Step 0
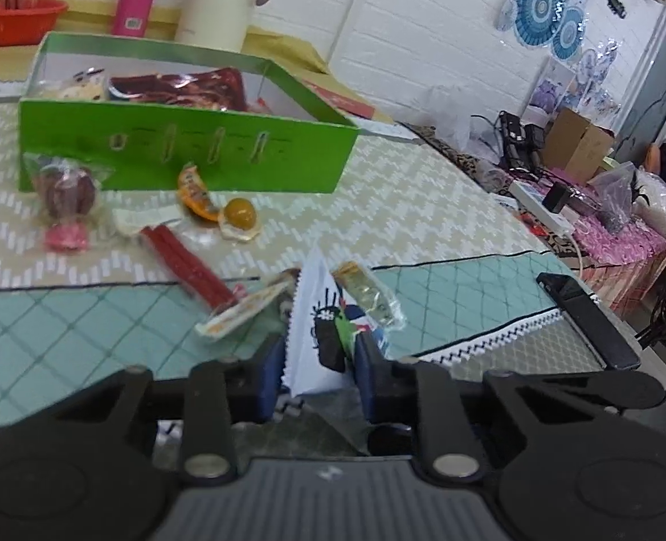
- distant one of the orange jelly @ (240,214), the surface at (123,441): The orange jelly @ (240,214).
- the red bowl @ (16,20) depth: 405 millimetres.
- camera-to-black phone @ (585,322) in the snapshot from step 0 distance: 381 millimetres.
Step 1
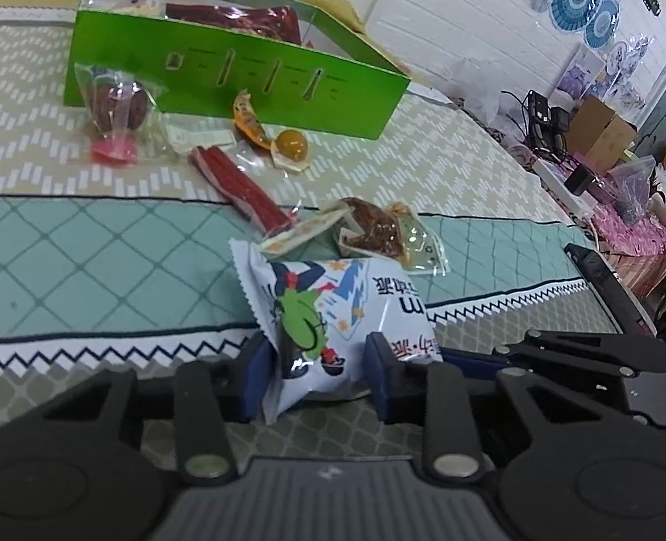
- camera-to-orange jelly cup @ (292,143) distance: 287 millimetres.
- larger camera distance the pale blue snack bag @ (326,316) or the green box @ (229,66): The green box.
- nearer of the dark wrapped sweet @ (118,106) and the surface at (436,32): The dark wrapped sweet @ (118,106).
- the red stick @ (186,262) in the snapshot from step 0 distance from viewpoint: 244 millimetres.
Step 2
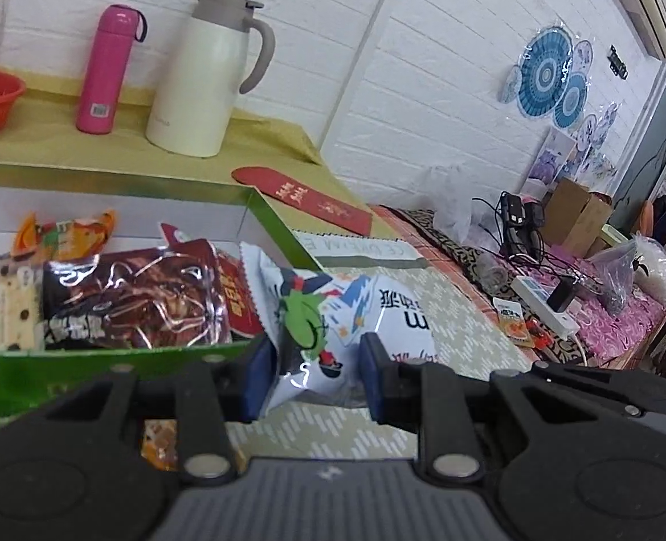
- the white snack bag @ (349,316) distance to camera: 162 millimetres.
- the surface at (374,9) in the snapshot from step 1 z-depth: 856 millimetres.
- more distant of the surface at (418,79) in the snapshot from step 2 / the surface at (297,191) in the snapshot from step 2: The surface at (418,79) in the snapshot from step 2.
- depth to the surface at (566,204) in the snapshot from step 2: 1416 millimetres.
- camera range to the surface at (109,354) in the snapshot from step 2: 187 millimetres.
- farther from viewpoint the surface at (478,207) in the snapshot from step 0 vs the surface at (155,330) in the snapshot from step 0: The surface at (478,207) in the snapshot from step 0.
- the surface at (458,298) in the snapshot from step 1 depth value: 270 millimetres.
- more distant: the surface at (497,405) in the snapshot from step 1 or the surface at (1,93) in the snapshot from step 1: The surface at (1,93) in the snapshot from step 1.
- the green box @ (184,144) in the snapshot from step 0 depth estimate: 286 millimetres.
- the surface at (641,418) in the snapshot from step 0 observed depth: 158 millimetres.
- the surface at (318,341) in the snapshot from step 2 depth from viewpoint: 150 millimetres.
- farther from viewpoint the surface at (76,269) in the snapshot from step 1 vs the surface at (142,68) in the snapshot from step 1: The surface at (142,68) in the snapshot from step 1.
